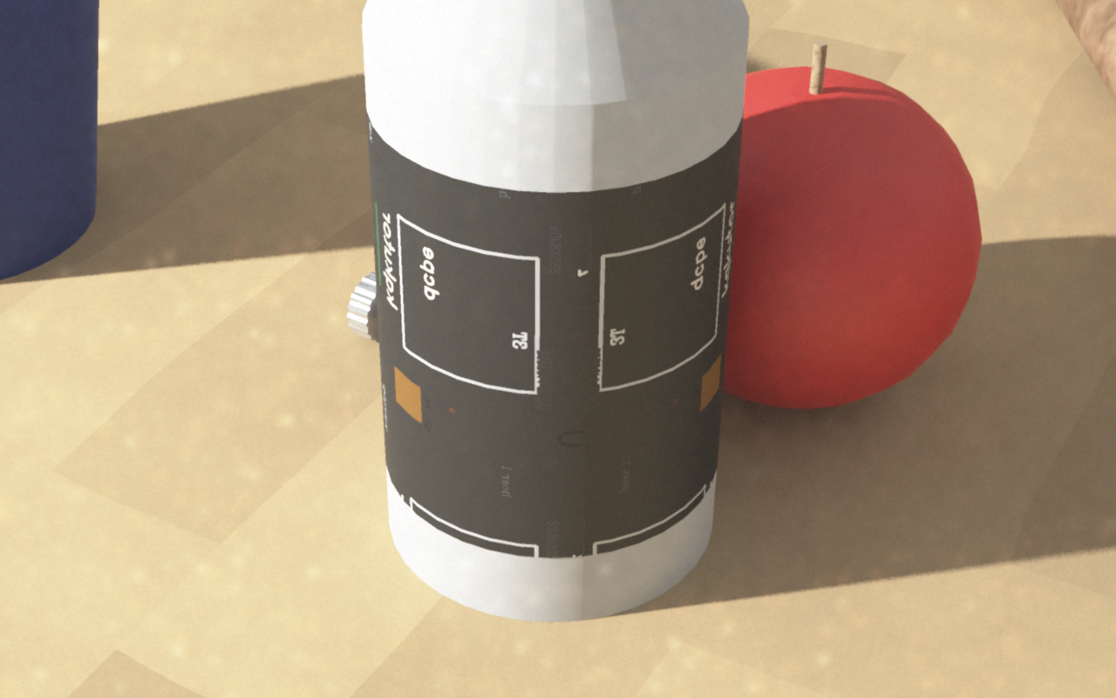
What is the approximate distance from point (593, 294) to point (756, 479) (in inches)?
3.40

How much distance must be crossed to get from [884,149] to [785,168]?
1.9cm

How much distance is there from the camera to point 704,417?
12.69 inches

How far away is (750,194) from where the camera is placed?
0.344 metres

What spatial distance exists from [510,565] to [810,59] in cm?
23.5

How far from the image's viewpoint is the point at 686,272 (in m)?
0.298

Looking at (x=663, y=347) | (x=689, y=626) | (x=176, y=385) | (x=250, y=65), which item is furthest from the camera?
(x=250, y=65)

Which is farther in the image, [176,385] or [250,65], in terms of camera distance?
[250,65]

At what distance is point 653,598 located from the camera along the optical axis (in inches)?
13.20

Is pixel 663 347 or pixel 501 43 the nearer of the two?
pixel 501 43

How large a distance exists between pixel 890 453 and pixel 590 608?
3.03 inches

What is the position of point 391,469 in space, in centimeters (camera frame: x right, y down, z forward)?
(-3.0, 2.2, 33.5)

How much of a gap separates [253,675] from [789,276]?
119 mm

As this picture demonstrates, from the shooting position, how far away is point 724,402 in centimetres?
38.4

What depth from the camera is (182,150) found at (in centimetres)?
46.8

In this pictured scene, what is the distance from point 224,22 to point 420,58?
0.871ft

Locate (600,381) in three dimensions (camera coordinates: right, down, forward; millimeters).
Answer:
(7, 5, 301)

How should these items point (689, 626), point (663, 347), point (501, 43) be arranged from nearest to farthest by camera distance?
point (501, 43), point (663, 347), point (689, 626)

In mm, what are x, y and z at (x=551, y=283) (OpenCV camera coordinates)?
(-1, -10, 289)

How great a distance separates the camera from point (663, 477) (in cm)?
32.0

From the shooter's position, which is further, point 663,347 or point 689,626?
point 689,626

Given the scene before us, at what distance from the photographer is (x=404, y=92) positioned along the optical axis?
28.2 centimetres

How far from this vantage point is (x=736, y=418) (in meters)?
0.380
